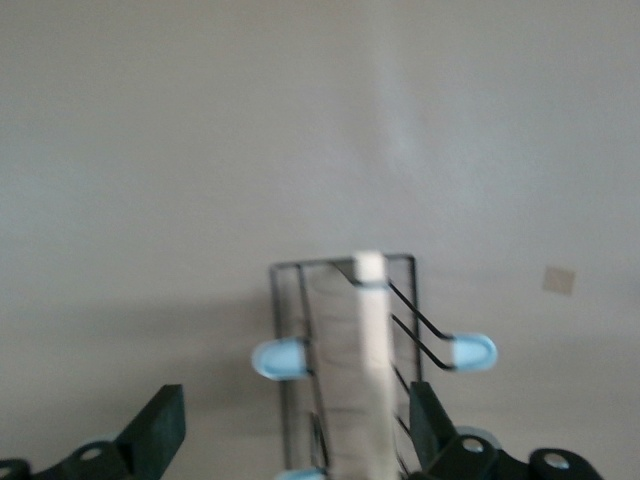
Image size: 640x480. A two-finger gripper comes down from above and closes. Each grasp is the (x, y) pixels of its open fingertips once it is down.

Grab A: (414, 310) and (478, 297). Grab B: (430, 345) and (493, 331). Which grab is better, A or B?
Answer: B

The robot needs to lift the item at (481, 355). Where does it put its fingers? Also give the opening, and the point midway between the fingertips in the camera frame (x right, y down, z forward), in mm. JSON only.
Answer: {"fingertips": [[455, 317], [470, 369]], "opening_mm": 47, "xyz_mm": [118, 84, 327]}

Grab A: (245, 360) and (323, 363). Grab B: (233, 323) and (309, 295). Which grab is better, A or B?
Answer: A

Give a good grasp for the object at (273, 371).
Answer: [[278, 324], [288, 379]]

